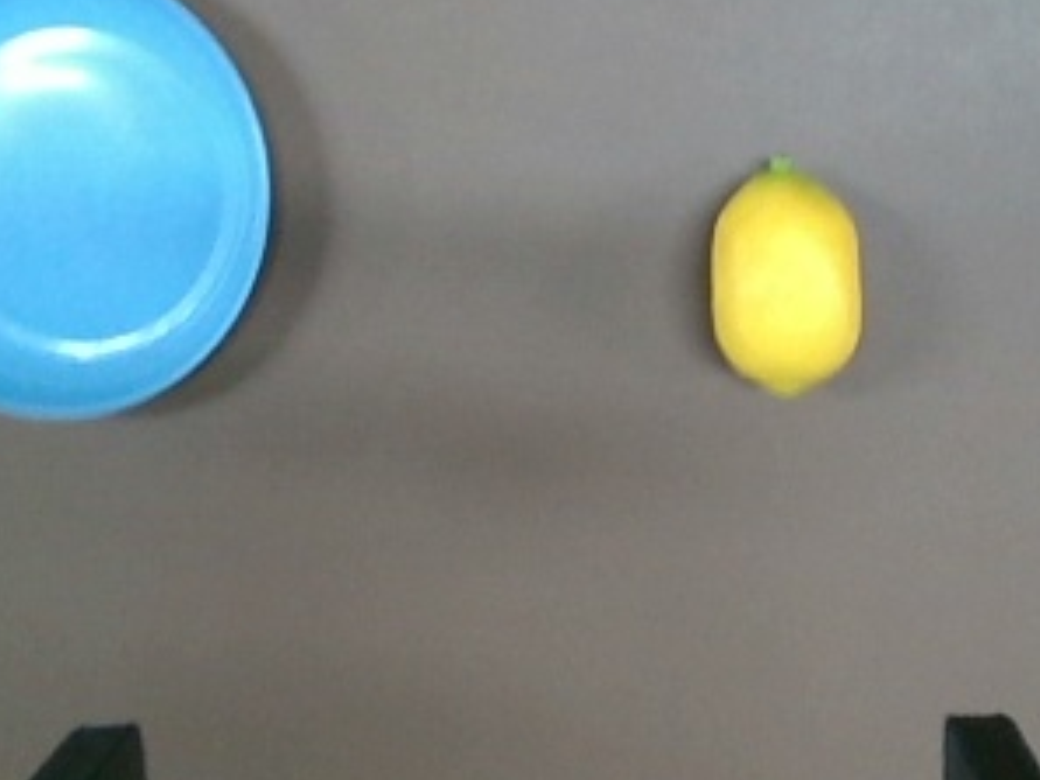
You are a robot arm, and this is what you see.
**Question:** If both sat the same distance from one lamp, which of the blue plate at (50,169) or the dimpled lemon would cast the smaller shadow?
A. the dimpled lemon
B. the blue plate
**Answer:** A. the dimpled lemon

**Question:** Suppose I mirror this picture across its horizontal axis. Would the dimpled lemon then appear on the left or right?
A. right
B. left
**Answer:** A. right

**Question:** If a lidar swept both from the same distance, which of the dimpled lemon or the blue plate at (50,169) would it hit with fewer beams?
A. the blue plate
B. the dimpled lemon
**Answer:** B. the dimpled lemon

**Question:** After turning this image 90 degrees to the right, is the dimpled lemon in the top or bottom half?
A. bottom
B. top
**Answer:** A. bottom

